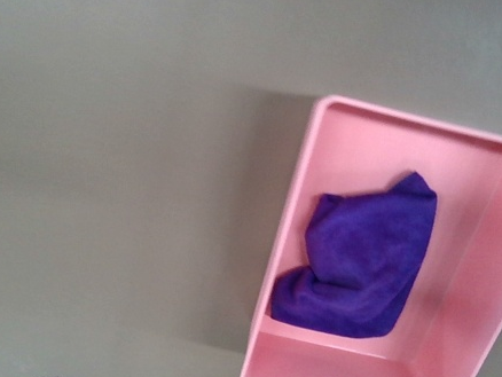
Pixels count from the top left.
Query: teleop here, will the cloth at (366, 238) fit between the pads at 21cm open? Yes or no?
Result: Yes.
